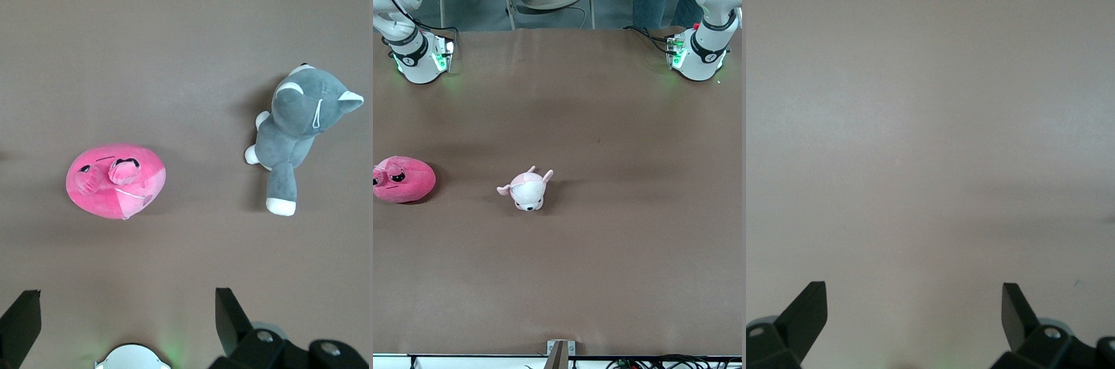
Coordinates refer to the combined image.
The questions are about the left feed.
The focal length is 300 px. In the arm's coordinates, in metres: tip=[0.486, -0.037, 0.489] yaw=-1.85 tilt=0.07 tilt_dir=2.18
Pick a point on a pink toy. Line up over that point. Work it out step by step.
Pink toy: at (115, 179)
Going straight down, the gripper lands at: (148, 184)
Gap right in the image ≈ -0.049 m
Gap up in the image ≈ 0.019 m
Image right, in the arm's axes = (cos(yaw), sin(yaw)) = (cos(-1.85), sin(-1.85)) = (-0.276, -0.961)
Image up, in the arm's axes = (-sin(yaw), cos(yaw)) = (0.961, -0.276)
Move = gap right · image right + gap up · image up = -0.049 · (-0.276, -0.961) + 0.019 · (0.961, -0.276) = (0.032, 0.042) m
Target = tip + move = (0.486, -0.037) + (0.032, 0.042) = (0.518, 0.005) m
Distance to move = √(0.032² + 0.042²) = 0.053 m
Already lined up (within 0.02 m)? 0.053 ≥ 0.02, so no
